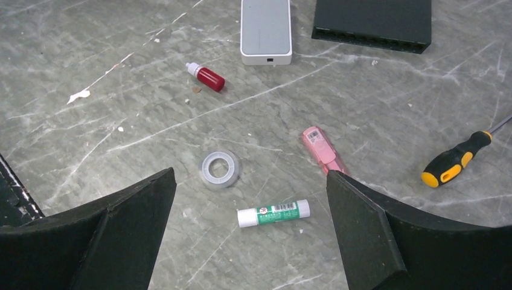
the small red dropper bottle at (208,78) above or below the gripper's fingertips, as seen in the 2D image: Above.
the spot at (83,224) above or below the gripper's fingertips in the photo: Below.
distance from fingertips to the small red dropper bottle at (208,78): 23.0cm.
